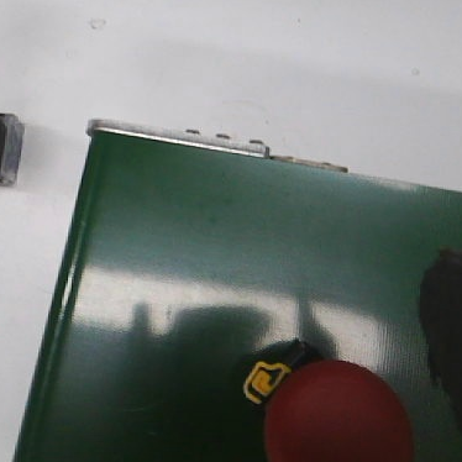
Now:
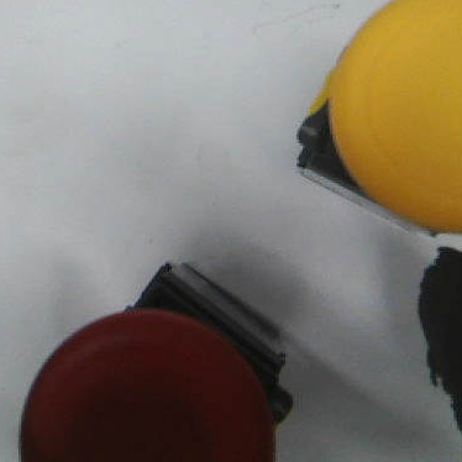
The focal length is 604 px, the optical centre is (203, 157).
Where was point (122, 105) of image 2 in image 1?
out of view
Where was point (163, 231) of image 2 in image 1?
out of view
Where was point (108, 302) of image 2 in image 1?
out of view
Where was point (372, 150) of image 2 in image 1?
out of view
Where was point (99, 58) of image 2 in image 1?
out of view
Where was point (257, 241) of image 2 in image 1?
out of view
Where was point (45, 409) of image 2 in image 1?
on the gripper
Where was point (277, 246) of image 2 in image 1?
out of view
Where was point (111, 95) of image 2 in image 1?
out of view
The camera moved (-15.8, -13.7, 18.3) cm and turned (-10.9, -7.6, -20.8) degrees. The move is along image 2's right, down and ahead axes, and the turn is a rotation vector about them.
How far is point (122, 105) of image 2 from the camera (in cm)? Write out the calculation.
In image 1: out of view, so can't triangulate
Depth by eye ~ 17.3 cm
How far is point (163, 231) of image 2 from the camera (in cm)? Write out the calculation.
In image 1: out of view, so can't triangulate
Depth by eye ~ 16.8 cm
